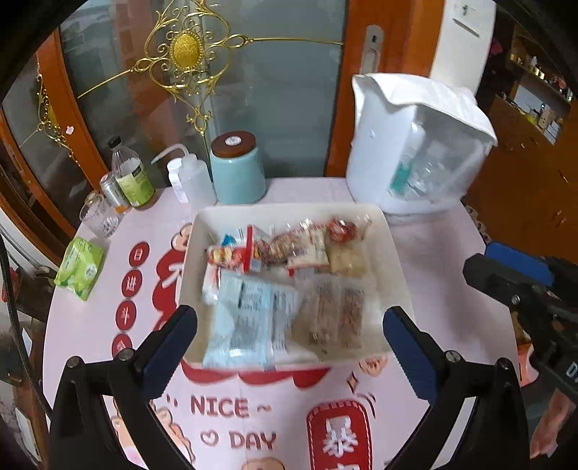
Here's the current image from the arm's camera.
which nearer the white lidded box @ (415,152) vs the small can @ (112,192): The white lidded box
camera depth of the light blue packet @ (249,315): 26.4 cm
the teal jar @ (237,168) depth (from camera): 38.3 cm
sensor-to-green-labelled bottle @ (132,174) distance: 37.7 cm
